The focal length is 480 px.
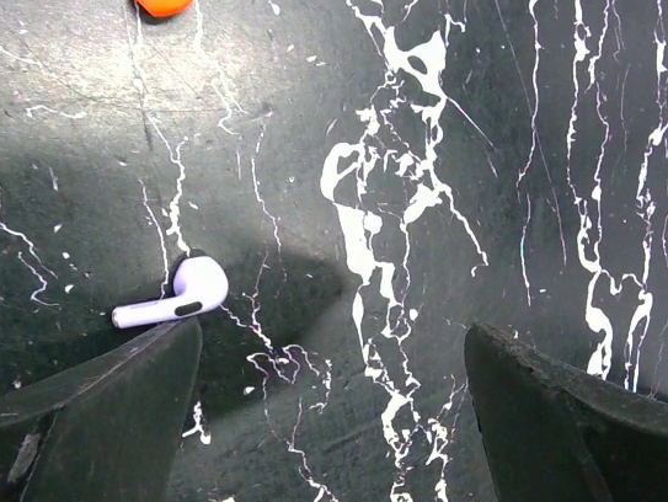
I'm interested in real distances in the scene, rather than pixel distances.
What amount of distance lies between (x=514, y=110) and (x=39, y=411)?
0.646 feet

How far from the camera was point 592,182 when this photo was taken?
238mm

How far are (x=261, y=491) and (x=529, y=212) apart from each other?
16.3 centimetres

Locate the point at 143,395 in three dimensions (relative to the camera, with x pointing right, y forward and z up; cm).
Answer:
(-4.3, 10.8, -3.3)

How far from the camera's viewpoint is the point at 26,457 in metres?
0.067

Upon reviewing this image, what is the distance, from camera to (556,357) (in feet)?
0.813

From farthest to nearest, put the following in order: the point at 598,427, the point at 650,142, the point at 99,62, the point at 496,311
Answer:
the point at 650,142 → the point at 496,311 → the point at 99,62 → the point at 598,427

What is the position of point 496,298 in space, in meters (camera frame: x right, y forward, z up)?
(0.074, 0.217, -0.022)

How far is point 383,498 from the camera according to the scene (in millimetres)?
203

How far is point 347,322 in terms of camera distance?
179 mm

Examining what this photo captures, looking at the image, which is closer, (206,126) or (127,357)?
(127,357)

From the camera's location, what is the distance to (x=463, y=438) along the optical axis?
0.729ft

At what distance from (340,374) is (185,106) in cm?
10.8

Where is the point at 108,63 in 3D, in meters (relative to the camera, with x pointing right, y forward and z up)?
(-0.059, 0.128, 0.049)

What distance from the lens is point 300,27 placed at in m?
0.153

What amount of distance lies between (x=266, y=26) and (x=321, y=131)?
0.035m

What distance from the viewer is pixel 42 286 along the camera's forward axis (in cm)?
12.8

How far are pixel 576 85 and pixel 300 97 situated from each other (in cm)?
13.9

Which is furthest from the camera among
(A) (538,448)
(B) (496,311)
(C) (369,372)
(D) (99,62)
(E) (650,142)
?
(E) (650,142)

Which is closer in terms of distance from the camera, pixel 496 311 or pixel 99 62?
pixel 99 62

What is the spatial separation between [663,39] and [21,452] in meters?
0.311

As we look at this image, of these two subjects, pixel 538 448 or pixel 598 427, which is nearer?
pixel 598 427

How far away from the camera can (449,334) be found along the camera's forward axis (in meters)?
0.207
